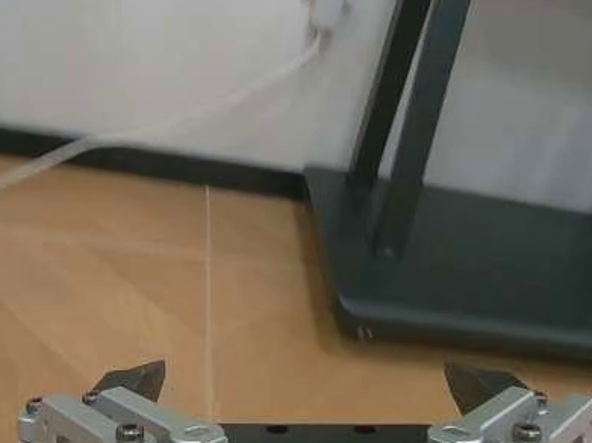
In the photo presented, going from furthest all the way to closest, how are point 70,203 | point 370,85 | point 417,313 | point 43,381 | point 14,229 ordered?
1. point 370,85
2. point 70,203
3. point 14,229
4. point 417,313
5. point 43,381

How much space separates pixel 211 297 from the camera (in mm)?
780

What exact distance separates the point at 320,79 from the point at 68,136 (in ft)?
1.43

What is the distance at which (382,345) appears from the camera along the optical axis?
2.527ft

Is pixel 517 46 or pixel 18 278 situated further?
pixel 517 46

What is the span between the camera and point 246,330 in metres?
0.73

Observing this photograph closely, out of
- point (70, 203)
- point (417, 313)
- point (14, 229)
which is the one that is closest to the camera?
point (417, 313)

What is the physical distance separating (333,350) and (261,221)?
33.2 cm

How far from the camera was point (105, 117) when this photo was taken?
0.99m

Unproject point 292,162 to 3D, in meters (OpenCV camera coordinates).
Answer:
(-0.006, -0.106, 1.076)

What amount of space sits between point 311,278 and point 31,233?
40.2 cm

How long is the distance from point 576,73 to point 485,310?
0.56m

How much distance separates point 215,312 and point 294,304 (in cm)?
11.4

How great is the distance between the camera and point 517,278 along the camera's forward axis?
830mm

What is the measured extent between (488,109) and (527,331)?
1.607 ft

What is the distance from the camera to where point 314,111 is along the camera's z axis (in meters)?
1.03

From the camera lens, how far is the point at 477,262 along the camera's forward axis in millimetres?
852

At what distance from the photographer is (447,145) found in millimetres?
1095

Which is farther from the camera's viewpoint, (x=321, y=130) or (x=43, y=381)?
(x=321, y=130)

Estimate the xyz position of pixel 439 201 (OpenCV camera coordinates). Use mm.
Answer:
(247, -33, 1029)

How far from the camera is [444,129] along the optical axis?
1.08 meters

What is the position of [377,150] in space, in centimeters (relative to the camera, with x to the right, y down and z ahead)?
(13.0, -11.2, 95.1)

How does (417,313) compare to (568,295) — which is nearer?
(417,313)
